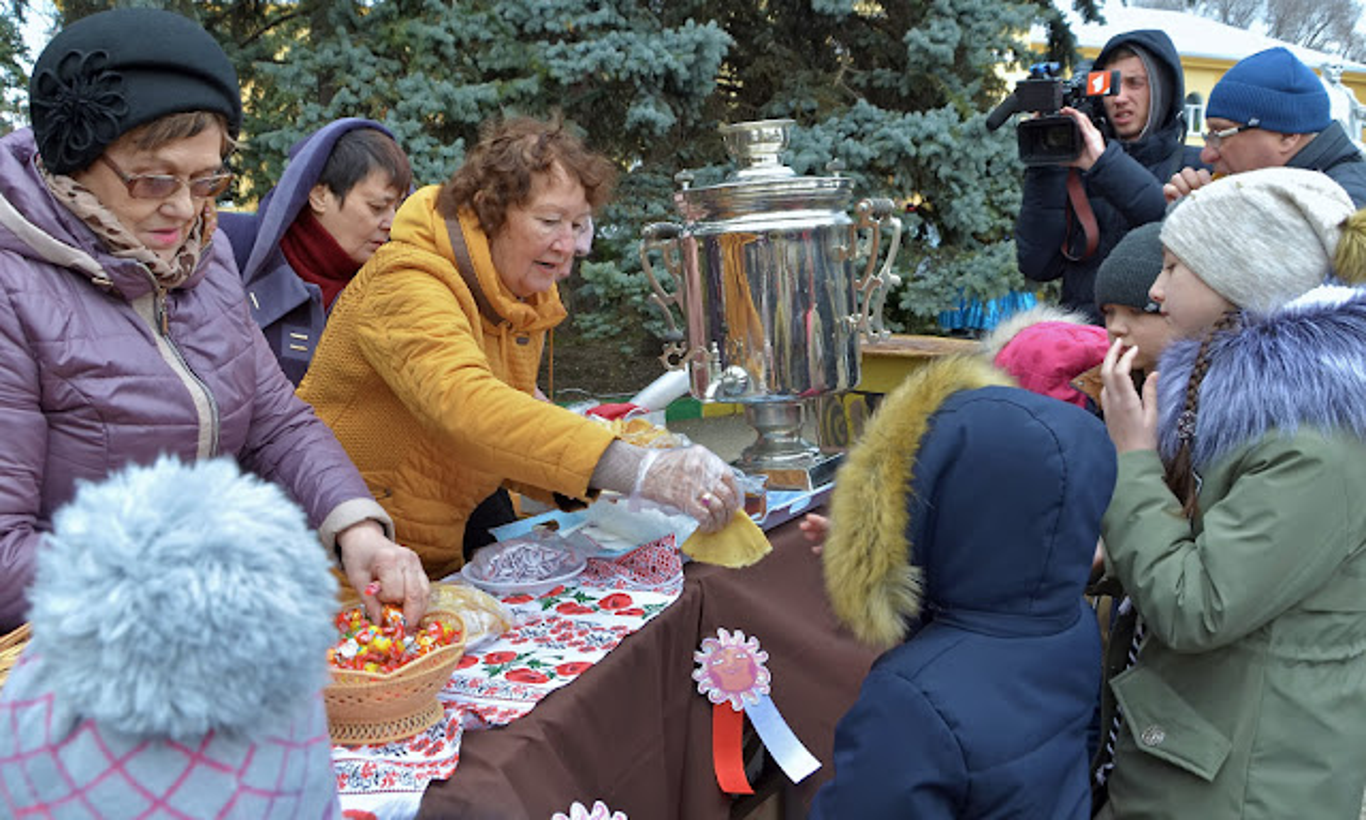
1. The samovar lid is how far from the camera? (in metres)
2.36 m
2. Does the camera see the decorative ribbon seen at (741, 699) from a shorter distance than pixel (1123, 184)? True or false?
true
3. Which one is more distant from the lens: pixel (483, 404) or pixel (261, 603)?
pixel (483, 404)
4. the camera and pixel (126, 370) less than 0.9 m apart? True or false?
false
